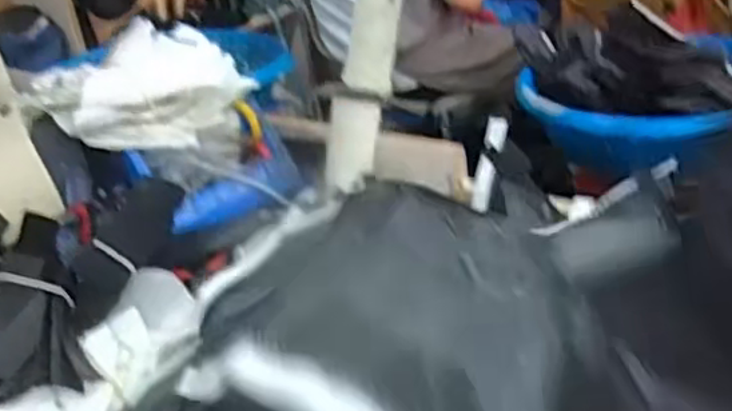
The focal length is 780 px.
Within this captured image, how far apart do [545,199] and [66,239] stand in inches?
18.58

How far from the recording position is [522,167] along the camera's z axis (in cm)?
75.3

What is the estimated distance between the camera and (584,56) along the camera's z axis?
178.9cm

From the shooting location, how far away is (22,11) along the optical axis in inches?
79.77

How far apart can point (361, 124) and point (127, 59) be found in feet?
0.93

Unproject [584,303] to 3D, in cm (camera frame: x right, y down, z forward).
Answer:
(7.9, 3.5, 28.3)

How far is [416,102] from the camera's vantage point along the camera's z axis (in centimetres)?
195.2

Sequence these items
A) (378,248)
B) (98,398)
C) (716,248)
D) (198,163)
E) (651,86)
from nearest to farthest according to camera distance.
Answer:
(716,248) → (378,248) → (98,398) → (198,163) → (651,86)

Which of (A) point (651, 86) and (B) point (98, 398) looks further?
(A) point (651, 86)

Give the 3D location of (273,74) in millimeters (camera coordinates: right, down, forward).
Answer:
(-256, -364, 2134)

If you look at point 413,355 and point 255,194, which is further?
point 255,194

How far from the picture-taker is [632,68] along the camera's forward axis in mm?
1629

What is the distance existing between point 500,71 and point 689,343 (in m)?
1.87

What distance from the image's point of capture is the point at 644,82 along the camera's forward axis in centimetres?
159.9

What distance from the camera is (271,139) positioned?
0.88 m

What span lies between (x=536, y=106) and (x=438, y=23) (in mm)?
423

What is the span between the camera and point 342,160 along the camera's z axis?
0.85 metres

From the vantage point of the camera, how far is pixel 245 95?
89.2cm

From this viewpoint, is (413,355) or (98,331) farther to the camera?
(98,331)

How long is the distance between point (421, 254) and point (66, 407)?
16.51 inches

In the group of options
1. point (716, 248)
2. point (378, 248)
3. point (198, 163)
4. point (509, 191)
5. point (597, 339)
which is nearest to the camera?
point (716, 248)

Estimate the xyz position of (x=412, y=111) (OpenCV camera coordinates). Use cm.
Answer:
(11.7, -23.9, 196.0)

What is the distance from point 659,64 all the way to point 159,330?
1.27 metres
